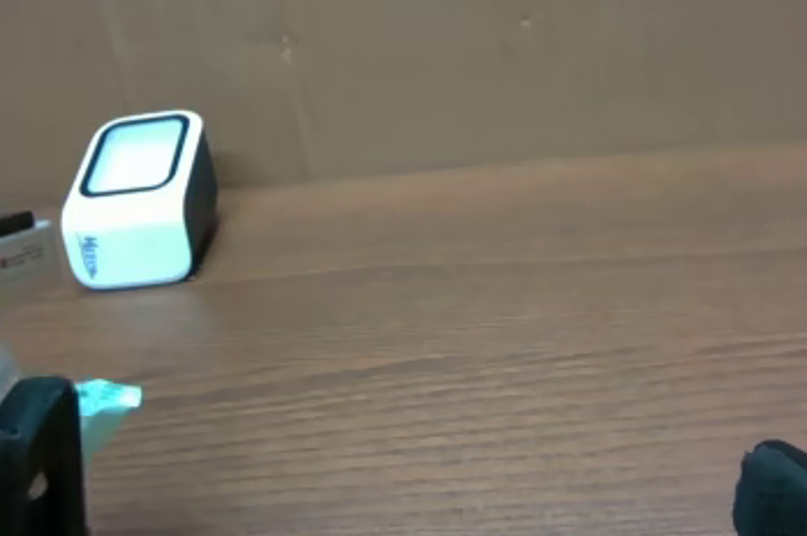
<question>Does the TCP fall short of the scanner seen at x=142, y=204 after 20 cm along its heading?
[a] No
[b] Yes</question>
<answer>[b]</answer>
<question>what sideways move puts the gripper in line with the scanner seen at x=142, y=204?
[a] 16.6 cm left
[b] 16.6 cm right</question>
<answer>[a]</answer>
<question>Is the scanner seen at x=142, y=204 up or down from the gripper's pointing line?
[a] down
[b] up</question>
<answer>[a]</answer>
